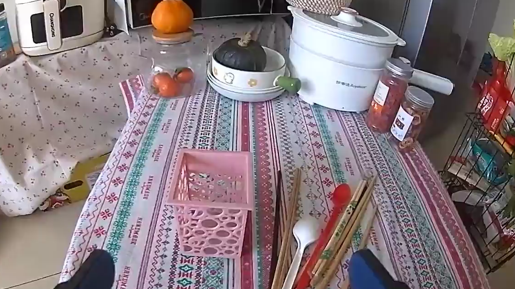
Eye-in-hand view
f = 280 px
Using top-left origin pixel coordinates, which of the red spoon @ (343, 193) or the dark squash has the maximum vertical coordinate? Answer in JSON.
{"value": "the red spoon"}
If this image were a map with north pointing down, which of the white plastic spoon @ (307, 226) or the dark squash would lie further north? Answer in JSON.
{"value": "the white plastic spoon"}
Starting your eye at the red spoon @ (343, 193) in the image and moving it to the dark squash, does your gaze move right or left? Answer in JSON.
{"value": "left"}
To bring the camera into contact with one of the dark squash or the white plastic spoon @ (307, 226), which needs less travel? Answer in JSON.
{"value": "the white plastic spoon"}
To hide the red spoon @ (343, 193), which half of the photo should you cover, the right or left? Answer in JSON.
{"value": "right"}
